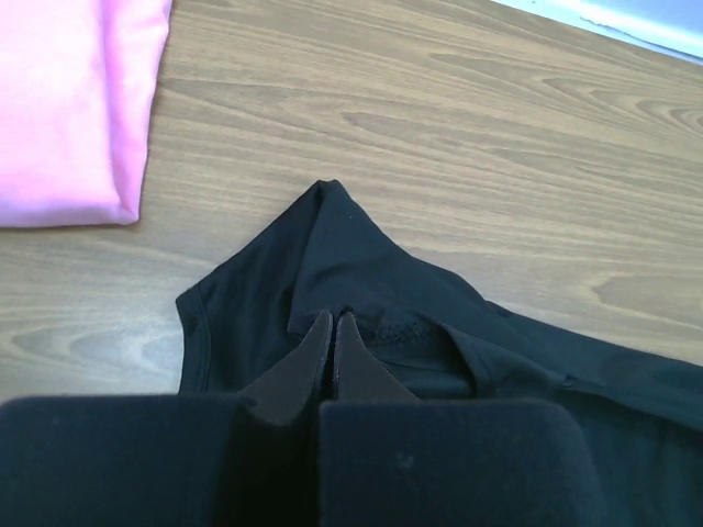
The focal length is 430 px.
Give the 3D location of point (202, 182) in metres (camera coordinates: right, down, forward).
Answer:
(-0.093, -0.053, 0.264)

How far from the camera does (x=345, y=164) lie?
0.948ft

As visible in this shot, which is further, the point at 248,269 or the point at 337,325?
the point at 248,269

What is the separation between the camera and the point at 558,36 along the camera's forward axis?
0.36 meters

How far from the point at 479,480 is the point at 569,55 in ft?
1.39

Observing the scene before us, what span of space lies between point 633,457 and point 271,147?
0.989ft

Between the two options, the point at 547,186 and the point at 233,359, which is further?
the point at 547,186

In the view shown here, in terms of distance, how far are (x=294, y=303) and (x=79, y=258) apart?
0.407ft

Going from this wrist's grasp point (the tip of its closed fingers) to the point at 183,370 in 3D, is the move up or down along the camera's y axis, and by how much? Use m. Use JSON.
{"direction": "down", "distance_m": 0.037}

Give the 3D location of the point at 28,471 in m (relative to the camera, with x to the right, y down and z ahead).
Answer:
(-0.023, 0.014, 0.030)

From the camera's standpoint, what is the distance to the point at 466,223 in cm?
30.0

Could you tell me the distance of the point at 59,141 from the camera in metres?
0.22

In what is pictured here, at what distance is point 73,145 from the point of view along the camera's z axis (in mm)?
218

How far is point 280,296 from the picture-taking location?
0.788 ft

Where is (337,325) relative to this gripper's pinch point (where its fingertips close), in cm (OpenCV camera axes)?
(0.1, -0.1, -1.8)

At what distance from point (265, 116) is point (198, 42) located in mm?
68

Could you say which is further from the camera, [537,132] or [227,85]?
[537,132]

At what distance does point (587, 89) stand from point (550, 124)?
0.06m

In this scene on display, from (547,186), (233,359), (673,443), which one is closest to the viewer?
(233,359)

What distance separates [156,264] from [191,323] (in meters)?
0.04

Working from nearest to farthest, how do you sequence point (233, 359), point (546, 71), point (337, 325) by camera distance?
point (337, 325) → point (233, 359) → point (546, 71)

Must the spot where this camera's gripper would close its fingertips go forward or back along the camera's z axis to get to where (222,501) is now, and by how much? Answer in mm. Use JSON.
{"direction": "back", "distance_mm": 113}

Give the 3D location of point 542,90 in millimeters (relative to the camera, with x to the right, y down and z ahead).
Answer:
(152, -144, 345)

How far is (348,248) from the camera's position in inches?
9.83

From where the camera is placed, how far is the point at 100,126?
0.738 feet

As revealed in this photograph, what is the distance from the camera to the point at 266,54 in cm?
29.4

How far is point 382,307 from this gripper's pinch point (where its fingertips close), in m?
0.09
